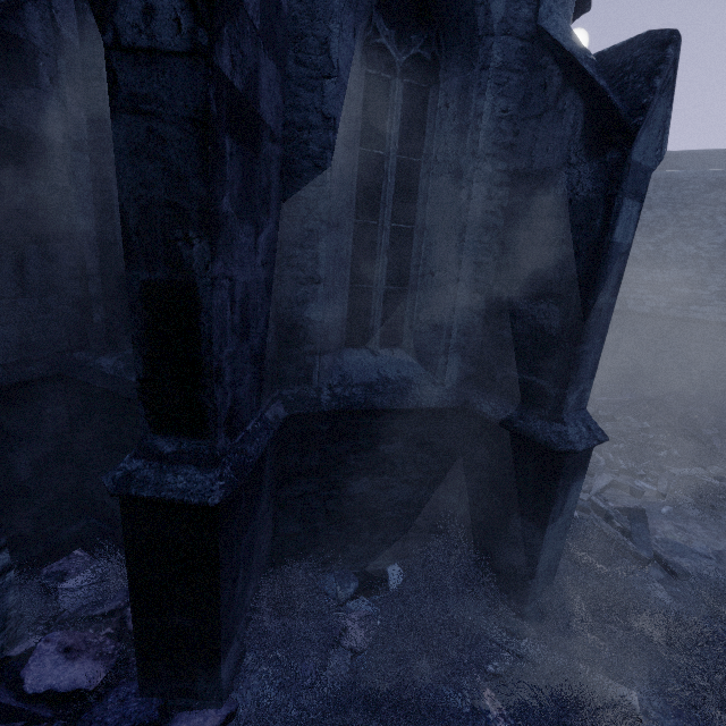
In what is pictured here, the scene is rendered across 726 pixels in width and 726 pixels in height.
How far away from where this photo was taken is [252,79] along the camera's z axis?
2273mm

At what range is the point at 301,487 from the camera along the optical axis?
3.67 m

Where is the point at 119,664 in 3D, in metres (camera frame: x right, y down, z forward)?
(-2.07, 2.56, 3.09)

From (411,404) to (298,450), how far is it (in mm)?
1247

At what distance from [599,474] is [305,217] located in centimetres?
727

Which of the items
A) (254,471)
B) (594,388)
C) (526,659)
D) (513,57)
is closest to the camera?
(254,471)

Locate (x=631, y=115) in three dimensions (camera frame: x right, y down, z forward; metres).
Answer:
(2.00, -1.85, 2.71)

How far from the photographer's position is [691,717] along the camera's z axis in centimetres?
329

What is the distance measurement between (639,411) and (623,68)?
1004cm

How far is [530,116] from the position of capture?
130 inches

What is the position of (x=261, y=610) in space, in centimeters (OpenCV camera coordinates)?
(-98, 240, 352)

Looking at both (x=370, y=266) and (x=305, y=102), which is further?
(x=370, y=266)

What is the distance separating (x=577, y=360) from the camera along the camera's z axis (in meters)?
3.23

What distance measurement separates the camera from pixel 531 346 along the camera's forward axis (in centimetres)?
350

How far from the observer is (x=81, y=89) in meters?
3.79

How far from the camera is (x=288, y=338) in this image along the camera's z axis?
3461 mm

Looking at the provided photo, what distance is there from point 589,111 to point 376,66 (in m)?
1.91

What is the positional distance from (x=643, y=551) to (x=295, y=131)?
22.0 feet

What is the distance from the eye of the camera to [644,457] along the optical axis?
7.70 metres

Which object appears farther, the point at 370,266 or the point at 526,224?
the point at 370,266

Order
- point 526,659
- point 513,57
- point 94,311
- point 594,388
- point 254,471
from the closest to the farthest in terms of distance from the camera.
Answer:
point 254,471 < point 513,57 < point 526,659 < point 94,311 < point 594,388

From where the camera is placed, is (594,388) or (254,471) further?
(594,388)

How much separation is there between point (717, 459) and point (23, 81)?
12.6 meters
